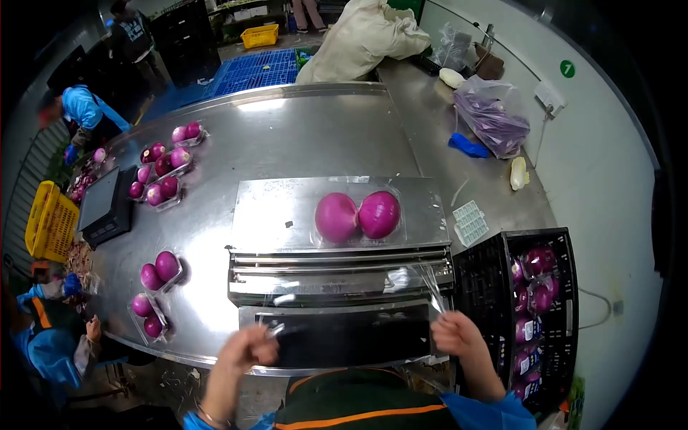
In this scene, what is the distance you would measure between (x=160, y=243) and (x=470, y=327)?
0.943 m

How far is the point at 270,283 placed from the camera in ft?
1.420

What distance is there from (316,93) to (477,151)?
0.791 meters

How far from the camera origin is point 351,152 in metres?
0.754

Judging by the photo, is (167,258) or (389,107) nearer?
(167,258)

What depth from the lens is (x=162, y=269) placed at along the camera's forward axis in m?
0.516

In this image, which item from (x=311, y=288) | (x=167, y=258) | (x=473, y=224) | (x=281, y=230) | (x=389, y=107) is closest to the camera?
(x=311, y=288)

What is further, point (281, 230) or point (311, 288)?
point (281, 230)

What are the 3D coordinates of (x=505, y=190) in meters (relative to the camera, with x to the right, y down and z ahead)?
(0.805, -0.141, 0.775)

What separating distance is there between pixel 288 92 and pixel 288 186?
2.260 feet

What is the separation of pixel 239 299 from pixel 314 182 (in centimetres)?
31.3

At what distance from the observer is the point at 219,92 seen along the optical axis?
2.102 meters

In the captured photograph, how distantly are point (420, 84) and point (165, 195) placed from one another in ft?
6.160

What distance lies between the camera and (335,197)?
1.351 ft

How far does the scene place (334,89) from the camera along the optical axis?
926 mm

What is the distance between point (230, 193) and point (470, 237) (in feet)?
2.626

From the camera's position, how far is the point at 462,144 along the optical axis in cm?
79.4

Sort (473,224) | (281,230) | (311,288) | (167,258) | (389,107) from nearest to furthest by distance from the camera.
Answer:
(311,288)
(281,230)
(167,258)
(473,224)
(389,107)

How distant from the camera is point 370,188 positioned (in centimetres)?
51.4

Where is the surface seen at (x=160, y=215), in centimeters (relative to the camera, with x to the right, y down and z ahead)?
(-67.6, -2.3, 67.7)

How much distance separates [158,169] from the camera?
0.680 metres

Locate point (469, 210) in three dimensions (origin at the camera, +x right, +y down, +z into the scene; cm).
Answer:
(45.2, -3.5, 61.8)
